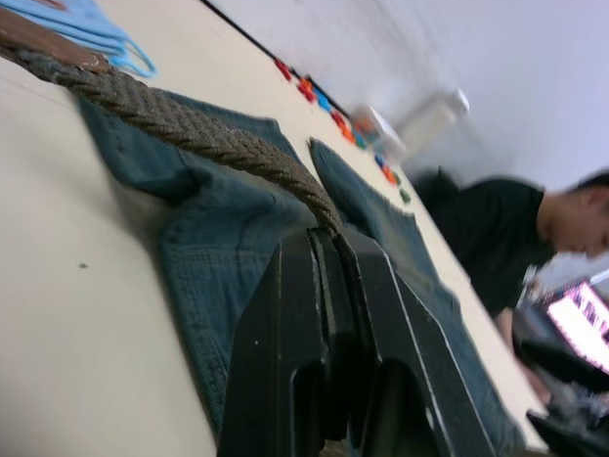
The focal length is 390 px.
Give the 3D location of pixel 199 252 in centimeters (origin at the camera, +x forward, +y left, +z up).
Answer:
(21.1, 5.7, -1.3)

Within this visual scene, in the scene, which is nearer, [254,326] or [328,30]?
[254,326]

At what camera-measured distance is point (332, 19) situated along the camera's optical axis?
2.440 ft

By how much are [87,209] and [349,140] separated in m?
0.66

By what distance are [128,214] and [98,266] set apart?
37 mm

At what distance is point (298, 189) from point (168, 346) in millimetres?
126

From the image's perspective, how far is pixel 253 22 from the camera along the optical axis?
679mm

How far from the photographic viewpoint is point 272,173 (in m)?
0.08

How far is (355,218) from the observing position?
1.529ft

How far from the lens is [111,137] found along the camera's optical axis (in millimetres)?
220

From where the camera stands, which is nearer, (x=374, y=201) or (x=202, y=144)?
(x=202, y=144)

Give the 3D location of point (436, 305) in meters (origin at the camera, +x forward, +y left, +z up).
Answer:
(0.546, -0.187, -0.110)

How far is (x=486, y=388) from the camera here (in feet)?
1.63

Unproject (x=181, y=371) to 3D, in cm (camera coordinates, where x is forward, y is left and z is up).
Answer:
(17.1, 5.5, -6.4)

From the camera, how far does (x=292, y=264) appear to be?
0.07 m

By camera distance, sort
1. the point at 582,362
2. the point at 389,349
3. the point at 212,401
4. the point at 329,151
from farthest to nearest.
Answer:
the point at 329,151
the point at 582,362
the point at 212,401
the point at 389,349

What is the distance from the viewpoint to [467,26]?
2.648ft

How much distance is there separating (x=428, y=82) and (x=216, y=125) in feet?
2.90

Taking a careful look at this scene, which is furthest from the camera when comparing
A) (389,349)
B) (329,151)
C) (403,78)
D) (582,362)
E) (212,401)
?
(403,78)

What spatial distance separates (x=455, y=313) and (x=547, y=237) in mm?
531

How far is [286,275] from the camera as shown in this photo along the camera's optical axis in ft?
0.22

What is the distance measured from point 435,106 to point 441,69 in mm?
79
